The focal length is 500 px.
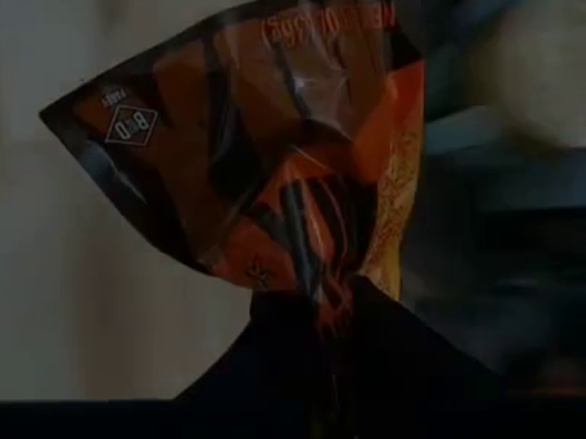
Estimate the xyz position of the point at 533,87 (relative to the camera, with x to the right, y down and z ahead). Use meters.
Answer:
(0.078, -0.043, 0.162)

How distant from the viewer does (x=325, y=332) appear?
3.38 inches

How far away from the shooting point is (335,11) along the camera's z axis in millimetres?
91

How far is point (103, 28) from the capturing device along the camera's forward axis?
0.723 ft

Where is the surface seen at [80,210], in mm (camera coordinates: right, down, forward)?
(-93, -4, 216)

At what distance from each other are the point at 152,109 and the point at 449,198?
0.178m

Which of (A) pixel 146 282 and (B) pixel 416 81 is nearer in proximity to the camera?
(B) pixel 416 81

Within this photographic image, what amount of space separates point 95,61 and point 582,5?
189 millimetres

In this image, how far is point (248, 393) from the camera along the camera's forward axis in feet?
0.196

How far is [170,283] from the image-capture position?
227 millimetres

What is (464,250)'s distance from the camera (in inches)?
9.65

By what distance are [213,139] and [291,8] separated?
28 millimetres

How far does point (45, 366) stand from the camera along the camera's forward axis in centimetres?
21.0

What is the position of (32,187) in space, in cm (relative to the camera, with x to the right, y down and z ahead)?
(-11.1, -1.4, 21.0)

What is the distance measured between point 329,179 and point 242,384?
40 millimetres

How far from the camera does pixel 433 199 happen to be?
24.2 cm

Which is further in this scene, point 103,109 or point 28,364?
point 28,364

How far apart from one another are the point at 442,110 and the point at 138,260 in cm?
14.7

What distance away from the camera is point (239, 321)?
236 mm

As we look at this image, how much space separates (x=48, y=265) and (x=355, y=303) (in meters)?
0.167

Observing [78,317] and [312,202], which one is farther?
[78,317]
